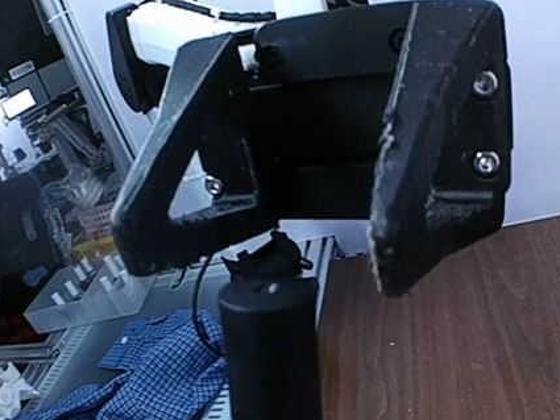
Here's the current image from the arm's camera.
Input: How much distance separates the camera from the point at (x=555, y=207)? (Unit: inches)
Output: 25.3
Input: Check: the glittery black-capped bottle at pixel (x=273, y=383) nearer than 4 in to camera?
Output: Yes
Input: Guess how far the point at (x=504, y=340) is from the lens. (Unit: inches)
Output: 17.6
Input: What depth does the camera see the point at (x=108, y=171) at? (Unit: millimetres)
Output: 1022
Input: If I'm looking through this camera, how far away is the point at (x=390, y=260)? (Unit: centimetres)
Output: 6.2
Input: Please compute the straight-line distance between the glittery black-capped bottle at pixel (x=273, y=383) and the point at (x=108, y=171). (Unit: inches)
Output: 41.4
